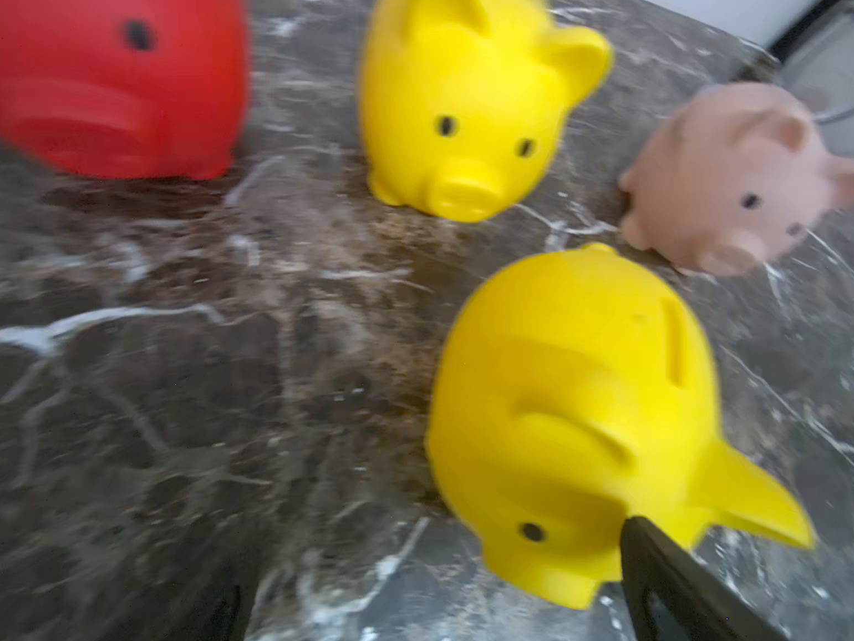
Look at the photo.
How much should the hand move up or down, in its own frame, to line up with the pig at (478, 76)? Tell me briefly. Looks like 4.1 inches up.
How much should the hand move up or down, in its own frame, to line up with the pale pink piggy bank at (733, 181)? Tell me briefly. Looks like 2.4 inches up.
How much should the hand move up or down, in its own frame, to line up with the red piggy bank at (105, 81)? Tell me briefly. Looks like 3.9 inches up.
Along the approach axis, how far is the pale pink piggy bank at (733, 181) ahead of the jaws? Tell me briefly. That'd be 6.4 inches.
how much further forward from fingertips to the red piggy bank at (105, 81)
Tell me briefly. About 2.7 inches.
